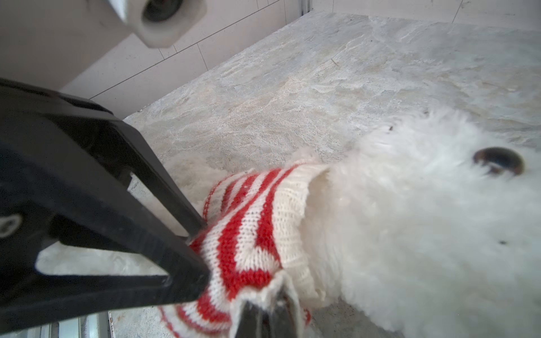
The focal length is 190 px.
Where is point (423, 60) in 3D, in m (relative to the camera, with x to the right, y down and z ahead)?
(0.277, -0.192, 0.324)

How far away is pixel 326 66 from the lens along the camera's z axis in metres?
0.381

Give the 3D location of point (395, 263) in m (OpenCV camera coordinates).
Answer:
(0.058, 0.033, 0.082)

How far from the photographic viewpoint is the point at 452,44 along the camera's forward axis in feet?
1.093

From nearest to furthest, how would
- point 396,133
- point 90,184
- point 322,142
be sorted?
point 90,184, point 396,133, point 322,142

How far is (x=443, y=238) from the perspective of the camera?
75 millimetres

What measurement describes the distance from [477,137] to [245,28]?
64.7cm

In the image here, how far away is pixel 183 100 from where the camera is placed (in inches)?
17.00

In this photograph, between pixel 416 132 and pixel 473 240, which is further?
pixel 416 132

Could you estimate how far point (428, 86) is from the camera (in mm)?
286

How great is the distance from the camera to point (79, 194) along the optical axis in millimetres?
57

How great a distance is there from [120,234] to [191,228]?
4.4 cm

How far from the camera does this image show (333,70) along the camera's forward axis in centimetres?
36.8

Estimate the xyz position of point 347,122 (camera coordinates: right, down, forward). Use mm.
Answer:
(129, -82, 280)

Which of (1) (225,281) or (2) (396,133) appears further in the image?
(2) (396,133)

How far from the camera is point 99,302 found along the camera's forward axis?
0.071 metres

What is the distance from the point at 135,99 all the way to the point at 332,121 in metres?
0.499

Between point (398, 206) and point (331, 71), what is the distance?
36.0 cm

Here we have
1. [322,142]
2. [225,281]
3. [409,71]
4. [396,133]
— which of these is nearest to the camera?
[225,281]

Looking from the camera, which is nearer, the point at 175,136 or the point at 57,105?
the point at 57,105

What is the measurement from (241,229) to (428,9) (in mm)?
622

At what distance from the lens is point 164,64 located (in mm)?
498

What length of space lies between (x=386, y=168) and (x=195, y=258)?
3.94 inches
